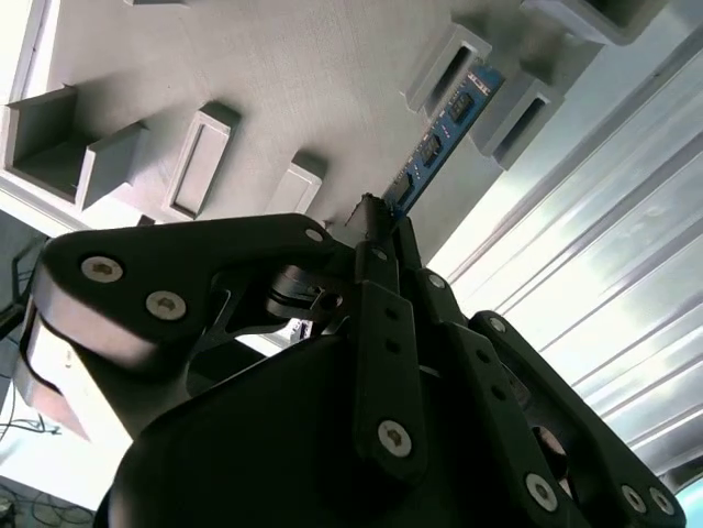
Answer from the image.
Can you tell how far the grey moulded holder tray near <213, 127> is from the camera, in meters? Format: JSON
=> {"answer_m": 0.196}
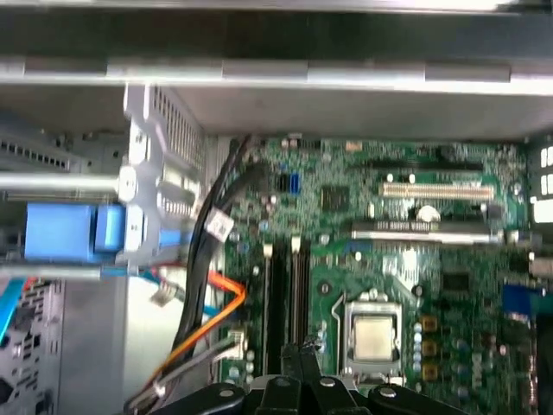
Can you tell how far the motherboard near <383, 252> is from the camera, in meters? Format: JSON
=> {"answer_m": 0.274}
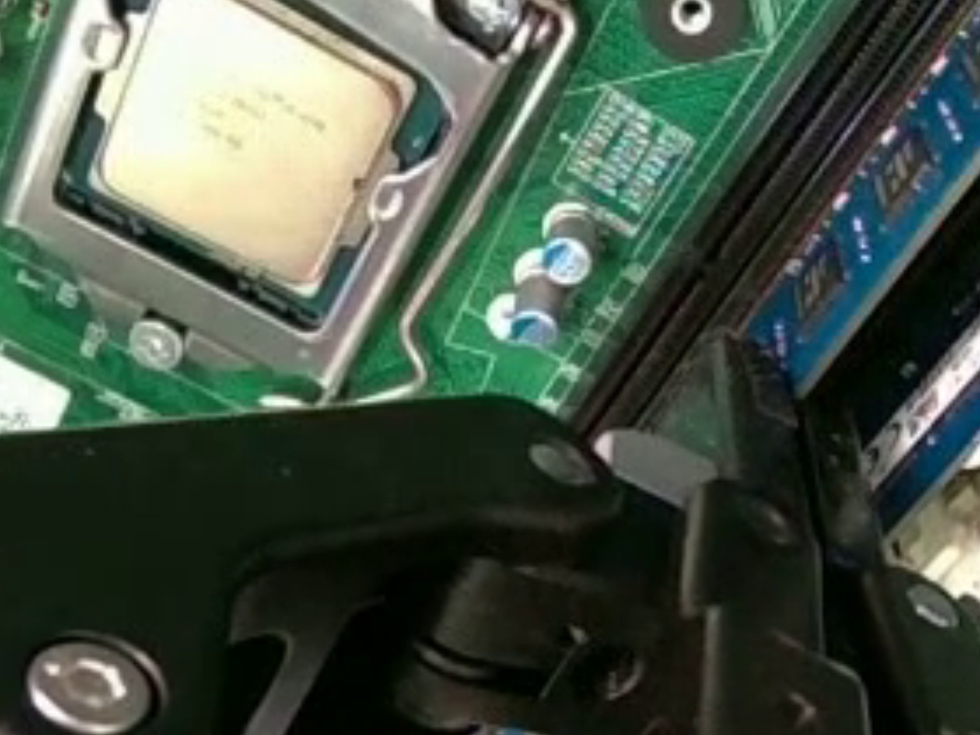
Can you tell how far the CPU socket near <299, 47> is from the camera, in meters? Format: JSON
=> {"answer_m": 0.154}
